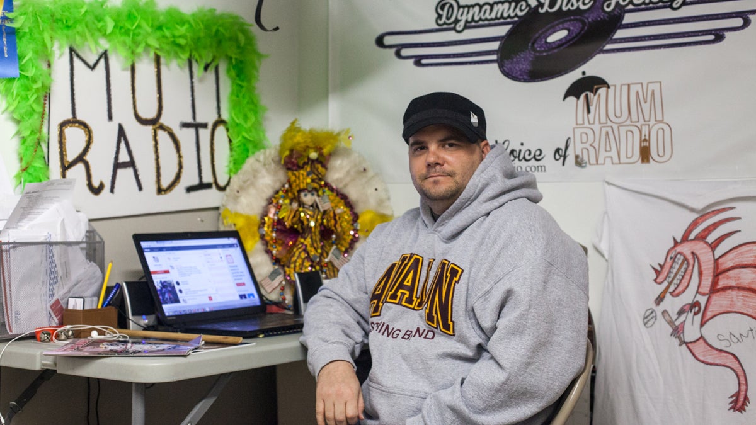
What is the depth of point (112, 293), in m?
1.998
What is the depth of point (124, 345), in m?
1.610
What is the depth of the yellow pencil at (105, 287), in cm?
198.7
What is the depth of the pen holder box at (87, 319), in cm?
182.0
